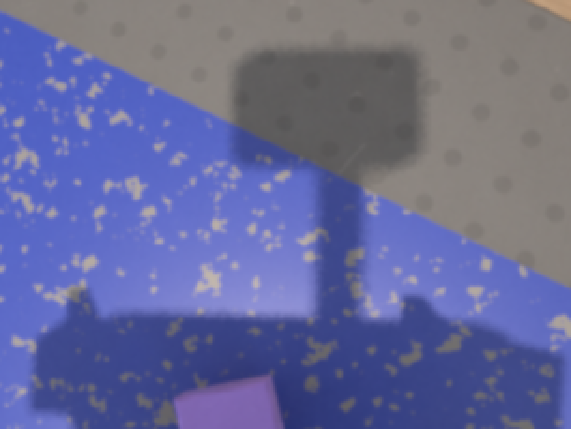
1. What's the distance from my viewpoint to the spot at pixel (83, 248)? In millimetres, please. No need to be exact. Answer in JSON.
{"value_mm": 277}
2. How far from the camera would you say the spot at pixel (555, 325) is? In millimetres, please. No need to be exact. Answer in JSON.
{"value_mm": 272}
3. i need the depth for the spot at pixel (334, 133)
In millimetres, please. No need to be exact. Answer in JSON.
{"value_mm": 283}
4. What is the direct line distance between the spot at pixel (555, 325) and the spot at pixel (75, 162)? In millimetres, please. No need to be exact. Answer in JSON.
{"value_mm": 180}
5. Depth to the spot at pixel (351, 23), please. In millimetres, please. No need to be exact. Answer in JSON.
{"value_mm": 288}
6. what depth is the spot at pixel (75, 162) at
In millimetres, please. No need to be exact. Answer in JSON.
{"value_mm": 282}
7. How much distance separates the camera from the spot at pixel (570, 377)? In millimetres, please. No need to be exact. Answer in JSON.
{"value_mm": 269}
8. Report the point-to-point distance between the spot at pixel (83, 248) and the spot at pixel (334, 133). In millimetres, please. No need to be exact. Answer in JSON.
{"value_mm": 103}
